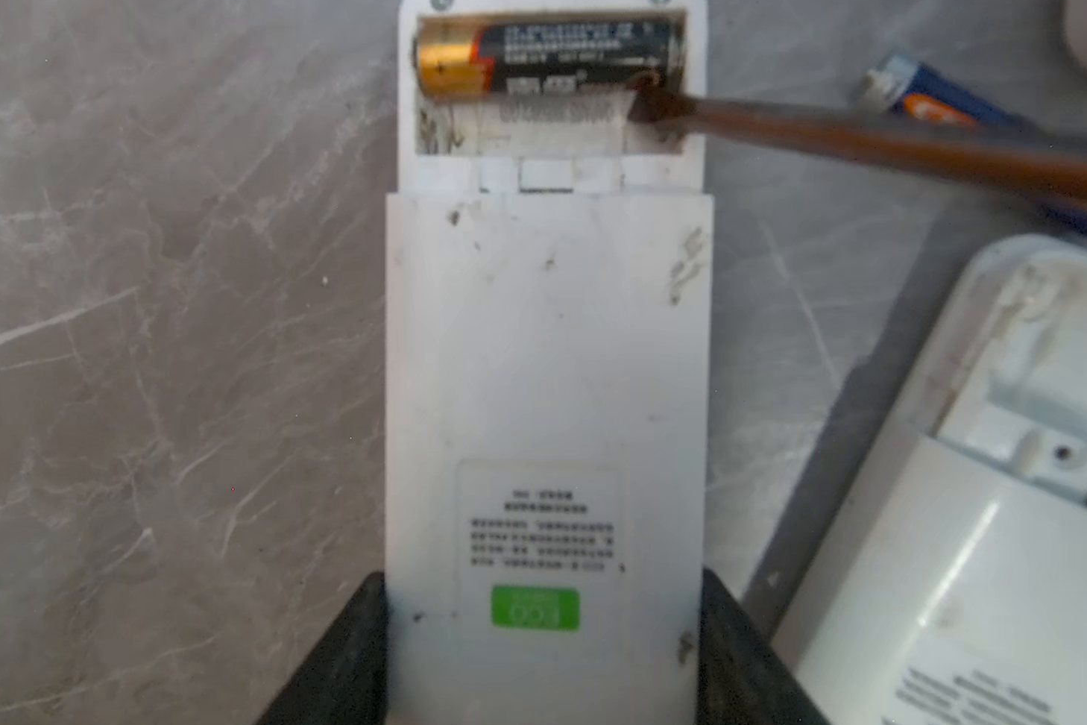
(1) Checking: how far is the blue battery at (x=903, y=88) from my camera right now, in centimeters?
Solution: 8.3 centimeters.
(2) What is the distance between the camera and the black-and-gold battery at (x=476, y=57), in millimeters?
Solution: 85 millimeters.
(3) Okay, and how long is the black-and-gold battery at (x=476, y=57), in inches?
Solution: 1.8 inches.
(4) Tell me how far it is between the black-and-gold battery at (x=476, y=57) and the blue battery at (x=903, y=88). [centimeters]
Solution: 7.1 centimeters.
